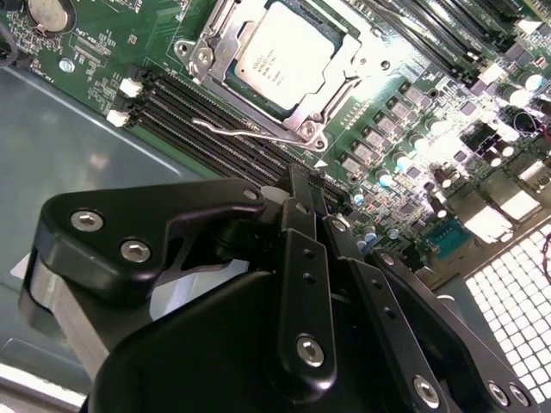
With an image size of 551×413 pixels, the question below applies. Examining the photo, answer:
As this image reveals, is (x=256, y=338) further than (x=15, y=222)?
No

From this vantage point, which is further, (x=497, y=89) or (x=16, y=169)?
(x=16, y=169)

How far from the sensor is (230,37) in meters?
0.173

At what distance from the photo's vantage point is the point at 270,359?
62 millimetres

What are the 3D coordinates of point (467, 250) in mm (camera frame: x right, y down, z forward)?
(123, 29, 216)

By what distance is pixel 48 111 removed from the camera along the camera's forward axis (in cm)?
19.8

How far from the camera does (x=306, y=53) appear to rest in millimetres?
174

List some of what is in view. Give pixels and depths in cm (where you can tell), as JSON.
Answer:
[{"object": "cpu cover", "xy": [320, 85], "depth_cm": 18.3}, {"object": "thin wire locking lever", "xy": [238, 132]}]

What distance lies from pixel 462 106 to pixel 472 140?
0.071 feet

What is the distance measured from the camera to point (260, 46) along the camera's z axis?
0.174 m

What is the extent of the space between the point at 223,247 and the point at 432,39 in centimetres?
15.1

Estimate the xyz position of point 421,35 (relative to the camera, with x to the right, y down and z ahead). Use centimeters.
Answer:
(7.4, -8.6, 17.1)

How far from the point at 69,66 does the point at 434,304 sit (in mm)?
218

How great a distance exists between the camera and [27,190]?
241 millimetres

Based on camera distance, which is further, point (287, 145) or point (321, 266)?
point (287, 145)

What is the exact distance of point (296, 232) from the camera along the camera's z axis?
101mm

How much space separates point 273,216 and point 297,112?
9.4 centimetres

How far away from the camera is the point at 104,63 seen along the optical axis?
192 mm
